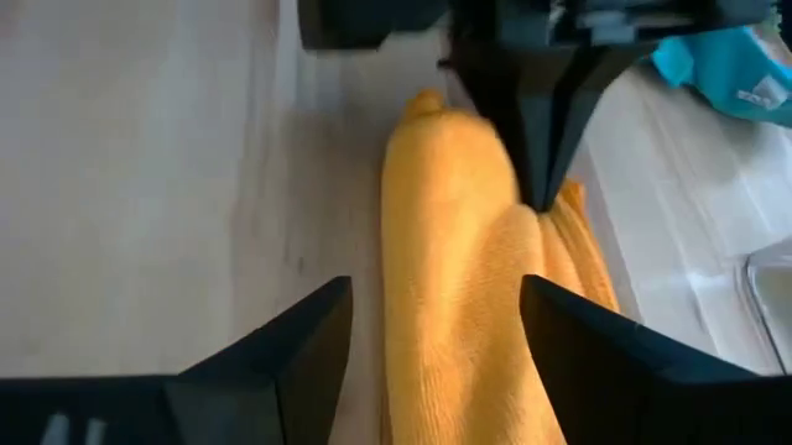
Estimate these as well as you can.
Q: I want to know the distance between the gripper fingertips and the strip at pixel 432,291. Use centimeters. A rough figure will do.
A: About 2 cm
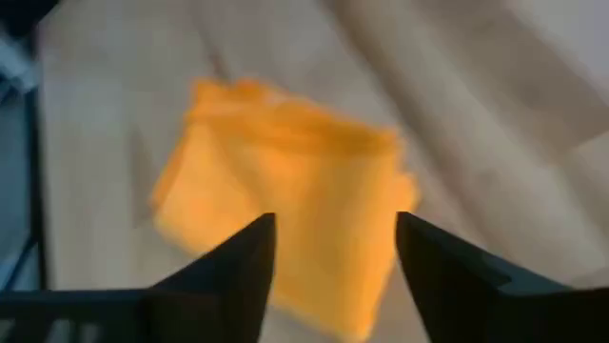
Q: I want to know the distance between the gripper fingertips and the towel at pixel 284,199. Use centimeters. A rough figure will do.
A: About 9 cm
